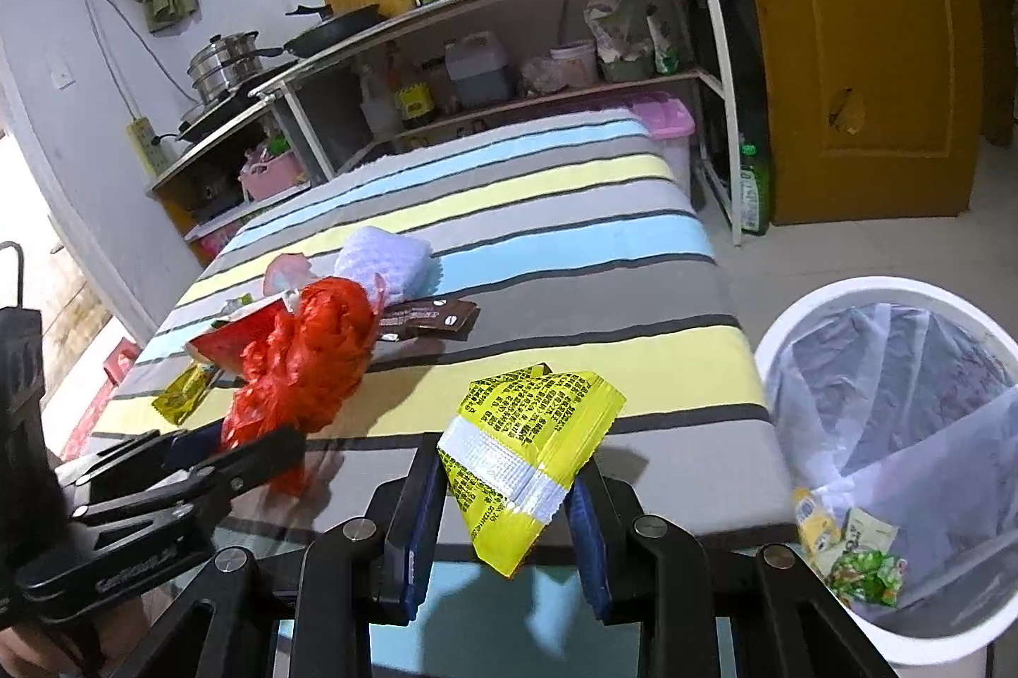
- A list sorted from nearest to farthest from the camera puts the yellow snack wrapper before the brown sachet located at column 432, row 317. Is that order wrong or correct?
= correct
- A rope from the camera is just long enough to reach the yellow snack wrapper. Would it reach the brown sachet located at column 432, row 317 too?
= no
